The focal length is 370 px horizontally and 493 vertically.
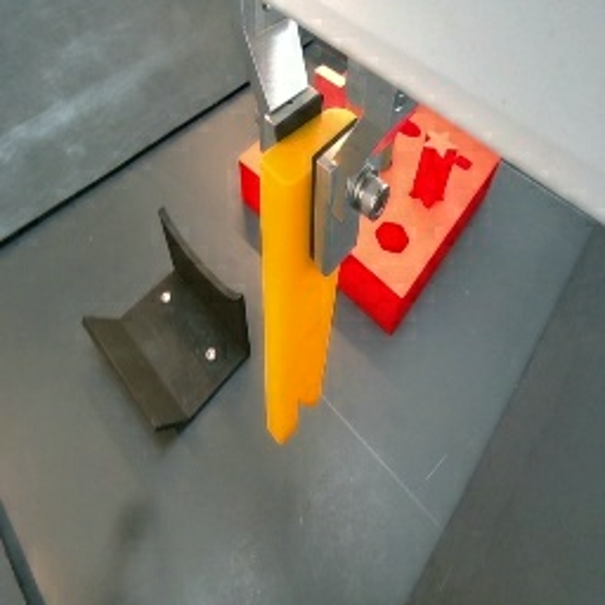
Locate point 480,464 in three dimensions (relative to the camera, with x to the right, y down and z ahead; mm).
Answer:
(162, 106, 319)

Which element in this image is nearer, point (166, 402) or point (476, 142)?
point (166, 402)

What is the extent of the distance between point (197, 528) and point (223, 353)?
0.396 ft

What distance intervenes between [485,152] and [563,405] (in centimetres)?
25.0

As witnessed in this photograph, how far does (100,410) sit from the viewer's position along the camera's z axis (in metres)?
0.345

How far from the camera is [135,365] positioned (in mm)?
343

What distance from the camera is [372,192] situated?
114 millimetres

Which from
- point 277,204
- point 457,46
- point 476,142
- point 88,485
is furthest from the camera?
point 476,142

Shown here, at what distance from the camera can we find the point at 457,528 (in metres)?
0.292

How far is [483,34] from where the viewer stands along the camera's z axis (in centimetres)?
6.2

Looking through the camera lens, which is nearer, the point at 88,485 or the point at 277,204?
the point at 277,204

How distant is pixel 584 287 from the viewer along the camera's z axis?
1.293 ft

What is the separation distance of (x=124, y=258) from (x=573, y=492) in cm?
45.2

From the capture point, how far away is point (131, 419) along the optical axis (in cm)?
34.1

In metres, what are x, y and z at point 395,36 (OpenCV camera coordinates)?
(0.020, -0.039, 0.072)

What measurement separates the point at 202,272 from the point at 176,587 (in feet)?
0.650

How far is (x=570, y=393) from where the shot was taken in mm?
314

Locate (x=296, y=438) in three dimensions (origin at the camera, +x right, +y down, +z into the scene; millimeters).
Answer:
(1, 93, 338)

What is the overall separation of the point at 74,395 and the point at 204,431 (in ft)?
0.429

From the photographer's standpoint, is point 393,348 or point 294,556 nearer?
point 294,556

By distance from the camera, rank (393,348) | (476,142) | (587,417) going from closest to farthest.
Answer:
(587,417)
(393,348)
(476,142)

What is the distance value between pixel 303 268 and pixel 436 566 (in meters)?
0.231

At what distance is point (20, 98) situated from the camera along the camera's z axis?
43.7 centimetres
